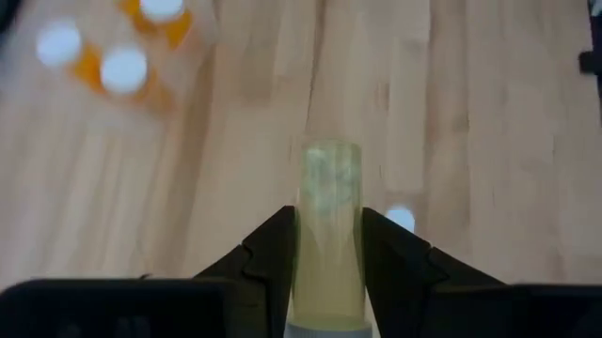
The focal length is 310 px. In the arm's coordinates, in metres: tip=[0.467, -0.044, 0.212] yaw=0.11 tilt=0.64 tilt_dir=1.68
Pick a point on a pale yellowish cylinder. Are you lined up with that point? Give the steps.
Pale yellowish cylinder: at (330, 240)
Where the gripper would land if lowered straight down: (331, 224)
Error right in the picture ≈ -0.001 m
Error up in the picture ≈ -0.006 m
Picture right, in the arm's axes = (cos(yaw), sin(yaw)) = (cos(0.11), sin(0.11)) = (0.994, 0.110)
Picture up, in the arm's axes = (-sin(yaw), cos(yaw)) = (-0.110, 0.994)
Move = error right · picture right + error up · picture up = -0.001 · (0.994, 0.110) + (-0.006) · (-0.110, 0.994) = (0.000, -0.006) m
Goal = tip + move = (0.467, -0.044) + (0.000, -0.006) = (0.467, -0.050) m
Length of the move = √(0.000² + (-0.006)²) = 0.006 m
Lined up (within 0.02 m)? 0.006 < 0.02, so yes
